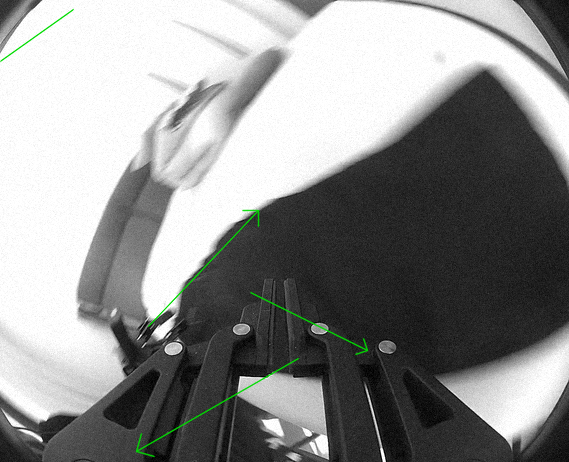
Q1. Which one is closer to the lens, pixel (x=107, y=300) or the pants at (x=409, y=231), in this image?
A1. That's the pants at (x=409, y=231).

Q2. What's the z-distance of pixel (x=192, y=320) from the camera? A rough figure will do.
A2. Close to 36 cm.

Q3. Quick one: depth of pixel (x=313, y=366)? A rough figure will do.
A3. Depth: 7 cm.

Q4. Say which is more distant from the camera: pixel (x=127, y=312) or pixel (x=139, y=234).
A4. Pixel (x=139, y=234) lies farther out.

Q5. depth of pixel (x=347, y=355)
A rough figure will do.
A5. Its depth is about 6 cm.

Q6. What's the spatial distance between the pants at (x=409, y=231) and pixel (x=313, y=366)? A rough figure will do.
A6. Close to 16 cm.

